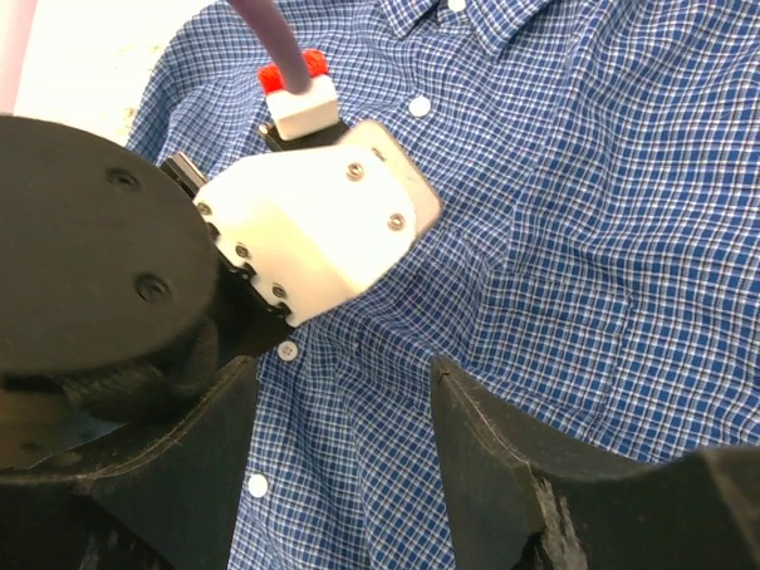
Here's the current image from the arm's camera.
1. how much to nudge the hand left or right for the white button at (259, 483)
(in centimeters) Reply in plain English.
Estimate: 5.2 centimetres left.
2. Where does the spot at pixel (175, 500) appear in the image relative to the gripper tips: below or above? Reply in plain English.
The spot at pixel (175, 500) appears below the gripper tips in the image.
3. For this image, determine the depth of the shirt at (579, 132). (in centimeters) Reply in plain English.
About 23.0 centimetres.
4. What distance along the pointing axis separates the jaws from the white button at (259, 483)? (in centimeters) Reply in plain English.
Approx. 2.2 centimetres.
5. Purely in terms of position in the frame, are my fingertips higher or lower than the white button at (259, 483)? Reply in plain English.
In the frame, the fingertips appear higher than the white button at (259, 483).
